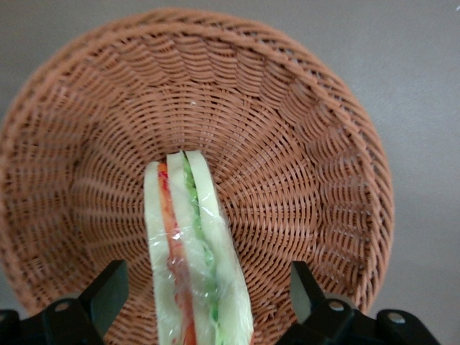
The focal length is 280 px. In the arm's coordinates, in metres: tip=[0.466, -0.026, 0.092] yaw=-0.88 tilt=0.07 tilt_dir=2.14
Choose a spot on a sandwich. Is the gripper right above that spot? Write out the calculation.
Sandwich: at (193, 251)
Where the gripper would land: (211, 264)
Error right in the image ≈ -0.011 m
Error up in the image ≈ 0.005 m
Image right, in the arm's axes = (cos(yaw), sin(yaw)) = (cos(-0.88), sin(-0.88)) = (0.637, -0.771)
Image up, in the arm's axes = (-sin(yaw), cos(yaw)) = (0.771, 0.637)
Move = error right * image right + error up * image up = -0.011 * (0.637, -0.771) + 0.005 * (0.771, 0.637) = (-0.003, 0.012) m
New position = tip + move = (0.466, -0.026) + (-0.003, 0.012) = (0.463, -0.014) m
Length of the move = sqrt((-0.003)^2 + 0.012^2) = 0.012 m
Lined up (within 0.02 m)? 0.012 < 0.02, so yes
